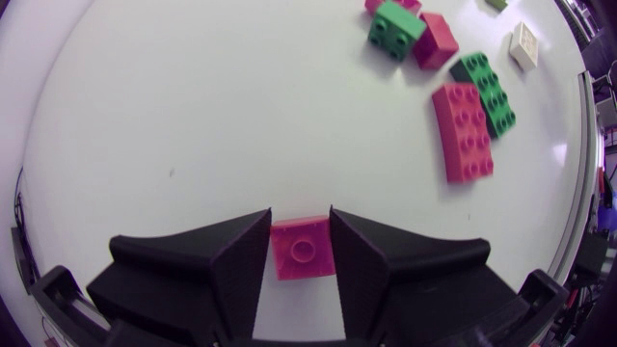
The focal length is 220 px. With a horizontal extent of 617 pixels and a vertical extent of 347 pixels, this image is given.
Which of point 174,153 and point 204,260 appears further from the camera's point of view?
point 174,153

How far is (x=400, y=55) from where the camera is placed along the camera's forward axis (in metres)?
0.124

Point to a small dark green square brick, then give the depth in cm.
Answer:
[395,27], 10.8 cm

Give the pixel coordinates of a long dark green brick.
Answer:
(486, 92)

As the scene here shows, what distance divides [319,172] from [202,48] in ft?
0.434

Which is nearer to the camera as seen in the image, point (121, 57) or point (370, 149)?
point (370, 149)

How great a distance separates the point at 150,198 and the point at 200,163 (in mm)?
55

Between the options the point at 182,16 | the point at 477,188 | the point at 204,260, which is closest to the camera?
the point at 204,260

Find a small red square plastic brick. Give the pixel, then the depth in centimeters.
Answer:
(303, 248), 10.8 centimeters

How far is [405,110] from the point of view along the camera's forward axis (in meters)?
0.131

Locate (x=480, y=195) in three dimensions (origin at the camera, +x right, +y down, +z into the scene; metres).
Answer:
(0.136, 0.029, 0.119)

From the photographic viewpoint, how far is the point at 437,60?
0.117 meters

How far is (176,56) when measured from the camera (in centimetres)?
15.1

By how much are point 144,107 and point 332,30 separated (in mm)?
164

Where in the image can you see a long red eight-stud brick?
(463,132)

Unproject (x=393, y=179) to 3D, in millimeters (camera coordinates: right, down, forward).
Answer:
(60, 14, 127)

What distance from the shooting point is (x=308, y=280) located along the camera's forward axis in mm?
125

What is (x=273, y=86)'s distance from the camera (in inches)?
5.51

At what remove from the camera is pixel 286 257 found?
4.26 inches

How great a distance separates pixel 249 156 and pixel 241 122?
2.3 centimetres

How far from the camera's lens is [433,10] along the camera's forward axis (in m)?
0.137
